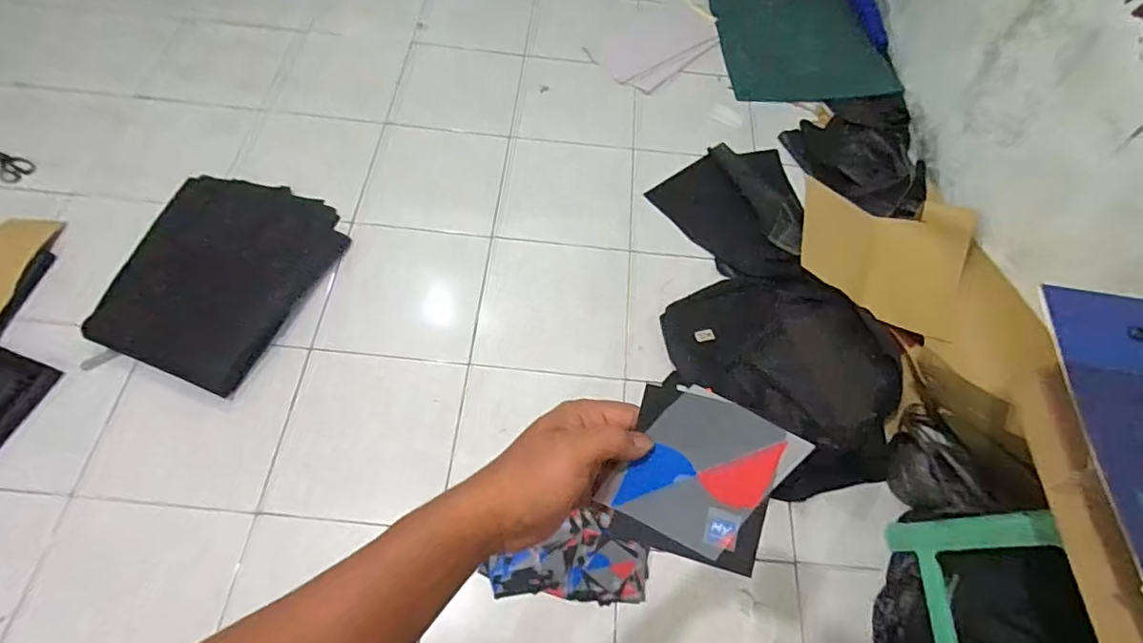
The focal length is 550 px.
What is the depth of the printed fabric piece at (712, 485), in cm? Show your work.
Opposite edges: (603, 478), (756, 550)
True size ≈ 10.6 cm
Size in pixels = √((756 - 603)² + (550 - 478)²) = 169 px
Distance from the camera = focal length × true size / size in pixels = 550 × 10.6 / 169 = 34.5 cm
